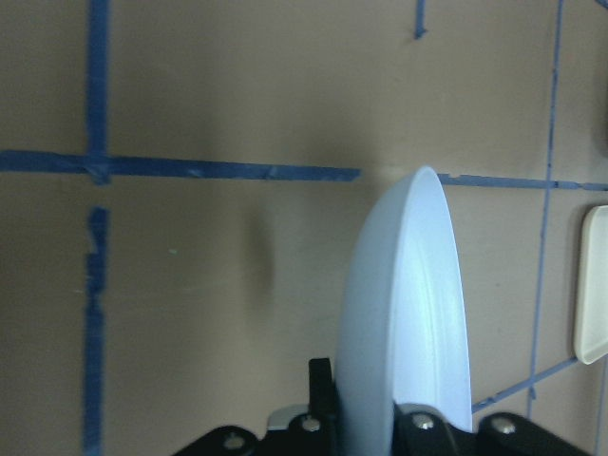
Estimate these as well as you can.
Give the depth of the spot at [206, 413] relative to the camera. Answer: 276mm
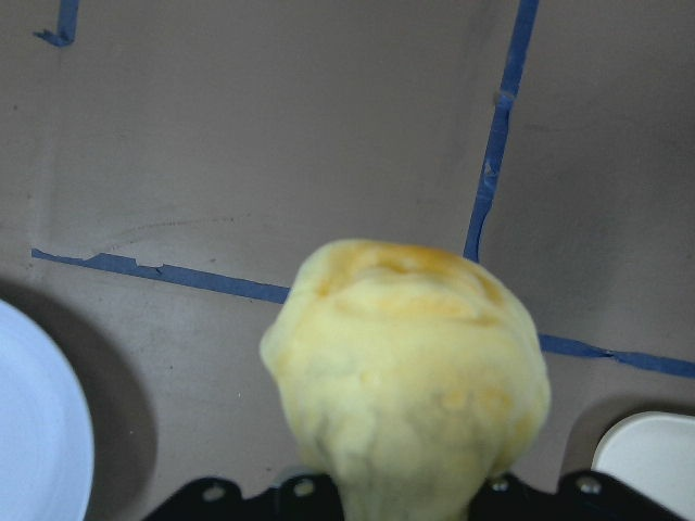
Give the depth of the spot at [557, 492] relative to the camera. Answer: 106mm
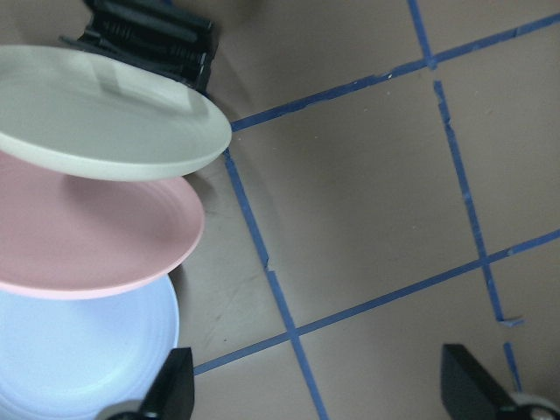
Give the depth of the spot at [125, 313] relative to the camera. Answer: 404mm
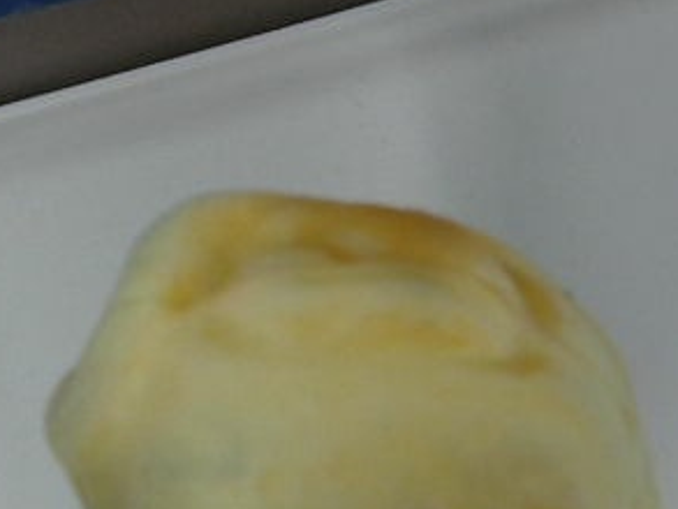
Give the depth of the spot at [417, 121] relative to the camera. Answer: 245mm
